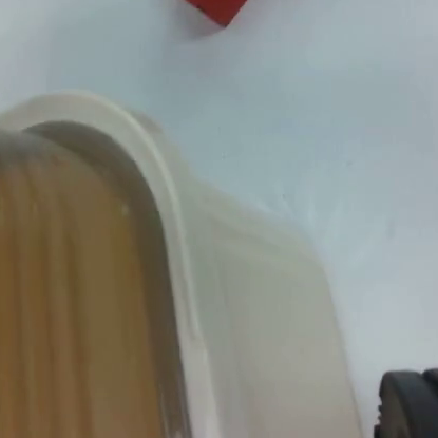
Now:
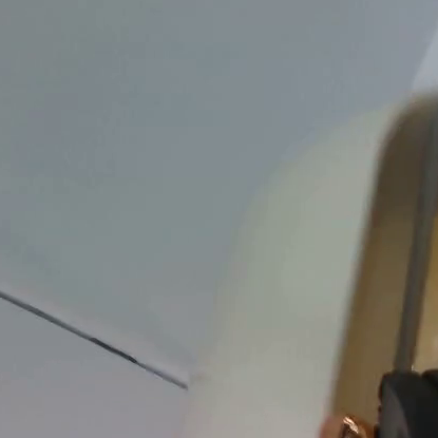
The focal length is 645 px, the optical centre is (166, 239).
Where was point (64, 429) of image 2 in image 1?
out of view
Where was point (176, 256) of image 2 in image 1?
out of view
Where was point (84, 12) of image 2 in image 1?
out of view
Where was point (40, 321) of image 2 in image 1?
out of view
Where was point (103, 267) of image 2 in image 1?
out of view
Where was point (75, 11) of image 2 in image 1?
out of view
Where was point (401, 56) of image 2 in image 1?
out of view
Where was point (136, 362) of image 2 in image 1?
out of view
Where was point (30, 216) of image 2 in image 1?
out of view
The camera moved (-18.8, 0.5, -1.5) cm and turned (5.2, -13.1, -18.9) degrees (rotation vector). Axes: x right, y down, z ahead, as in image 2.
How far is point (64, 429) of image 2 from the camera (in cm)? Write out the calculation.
Same point in image 1: out of view, so can't triangulate
Depth by eye ≈ 43.5 cm
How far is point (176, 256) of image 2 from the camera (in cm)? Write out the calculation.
Same point in image 1: out of view, so can't triangulate
Depth by eye ≈ 45.4 cm
